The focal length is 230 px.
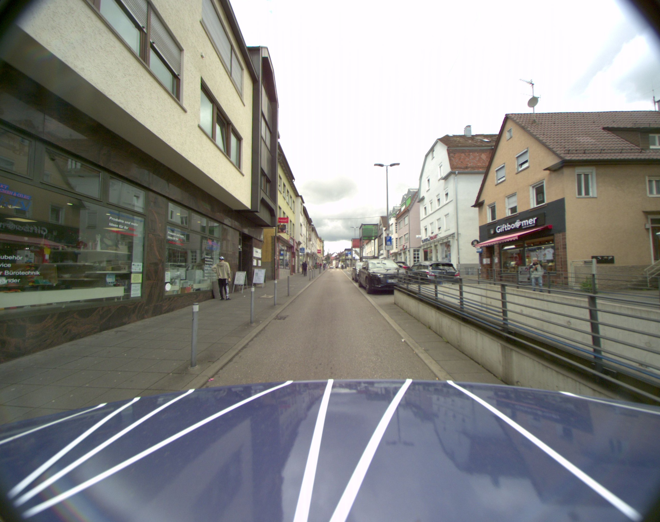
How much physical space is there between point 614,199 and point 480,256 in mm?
7999

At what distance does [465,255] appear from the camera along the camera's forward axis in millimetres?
23171

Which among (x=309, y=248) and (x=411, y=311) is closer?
(x=411, y=311)

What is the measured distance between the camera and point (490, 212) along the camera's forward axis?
18331mm

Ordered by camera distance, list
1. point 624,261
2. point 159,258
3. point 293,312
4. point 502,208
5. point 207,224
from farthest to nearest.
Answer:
1. point 502,208
2. point 624,261
3. point 207,224
4. point 293,312
5. point 159,258

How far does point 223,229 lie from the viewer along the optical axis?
10.1m

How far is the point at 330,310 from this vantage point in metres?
8.02

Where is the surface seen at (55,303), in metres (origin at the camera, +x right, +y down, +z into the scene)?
(-4.86, 0.70, 4.09)

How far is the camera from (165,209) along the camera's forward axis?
22.0 feet

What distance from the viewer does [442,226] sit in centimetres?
2632

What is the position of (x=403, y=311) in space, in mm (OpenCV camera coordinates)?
(2117, 1394, 6759)

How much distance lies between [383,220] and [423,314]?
58.5 meters

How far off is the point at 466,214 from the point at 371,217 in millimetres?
17166

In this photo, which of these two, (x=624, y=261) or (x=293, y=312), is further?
(x=624, y=261)

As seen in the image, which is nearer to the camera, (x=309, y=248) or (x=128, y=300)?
(x=128, y=300)

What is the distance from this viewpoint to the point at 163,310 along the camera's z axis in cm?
644

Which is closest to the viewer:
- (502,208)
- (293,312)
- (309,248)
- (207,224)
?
(293,312)

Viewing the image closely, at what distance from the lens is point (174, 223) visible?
29.4 feet

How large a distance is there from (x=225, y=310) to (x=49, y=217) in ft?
22.3

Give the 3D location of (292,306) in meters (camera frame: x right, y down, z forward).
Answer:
(-1.50, 1.66, 8.95)

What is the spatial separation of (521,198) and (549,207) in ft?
7.25

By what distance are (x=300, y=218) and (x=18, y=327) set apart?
26.2 m

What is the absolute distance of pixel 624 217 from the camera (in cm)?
1212
